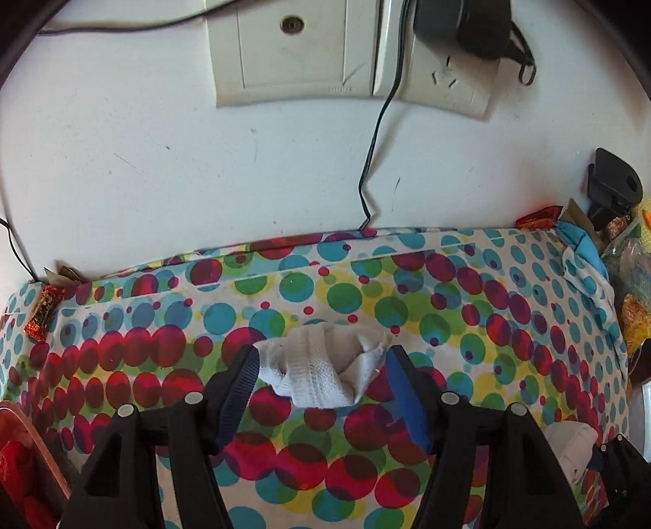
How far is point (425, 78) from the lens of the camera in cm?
9.6

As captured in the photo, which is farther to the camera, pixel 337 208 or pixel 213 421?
pixel 337 208

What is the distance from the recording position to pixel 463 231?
0.702 ft

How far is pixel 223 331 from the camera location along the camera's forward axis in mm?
157

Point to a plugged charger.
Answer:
(460, 25)

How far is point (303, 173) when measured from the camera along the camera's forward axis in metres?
0.153

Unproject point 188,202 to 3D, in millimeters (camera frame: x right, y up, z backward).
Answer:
(-93, 55, -150)

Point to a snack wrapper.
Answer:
(42, 313)

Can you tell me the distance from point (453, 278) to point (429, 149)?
4.08 inches

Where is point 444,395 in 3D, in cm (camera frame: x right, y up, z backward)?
(4.3, -3.9, -7.2)

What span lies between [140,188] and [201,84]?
83mm

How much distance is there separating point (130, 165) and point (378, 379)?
8.25 inches

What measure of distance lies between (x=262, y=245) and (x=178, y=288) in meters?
0.076

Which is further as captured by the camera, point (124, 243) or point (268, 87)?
point (124, 243)

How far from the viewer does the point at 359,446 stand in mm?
120

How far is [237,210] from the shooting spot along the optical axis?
6.60 inches

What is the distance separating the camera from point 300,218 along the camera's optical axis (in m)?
0.187

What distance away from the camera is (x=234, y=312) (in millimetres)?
165

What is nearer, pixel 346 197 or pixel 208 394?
pixel 208 394
